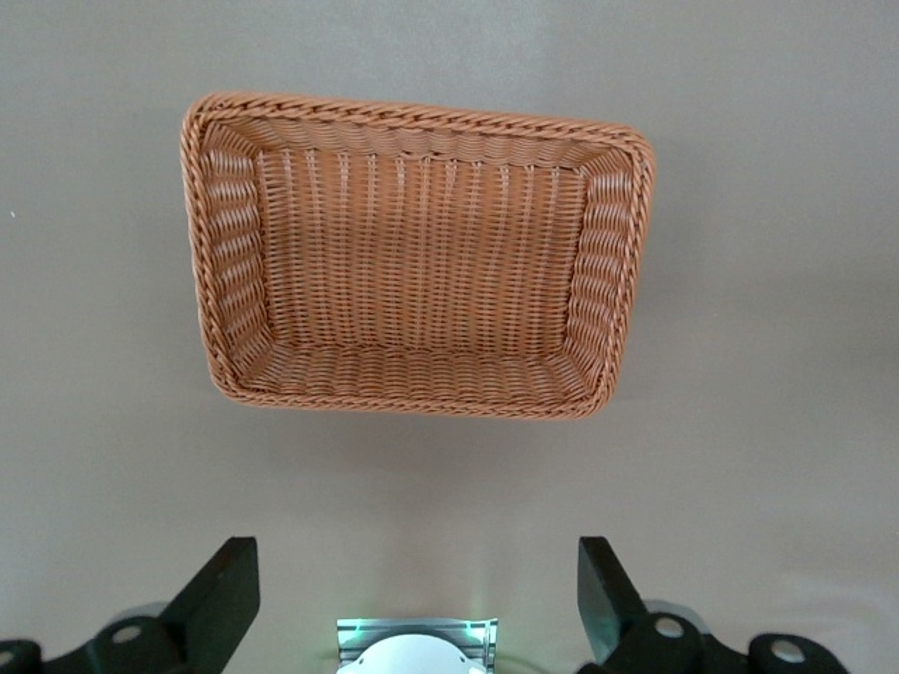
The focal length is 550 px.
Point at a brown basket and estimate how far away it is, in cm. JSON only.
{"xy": [401, 259], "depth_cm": 47.5}
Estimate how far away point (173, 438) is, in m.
0.54
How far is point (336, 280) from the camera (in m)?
0.48
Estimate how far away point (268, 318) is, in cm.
49.0
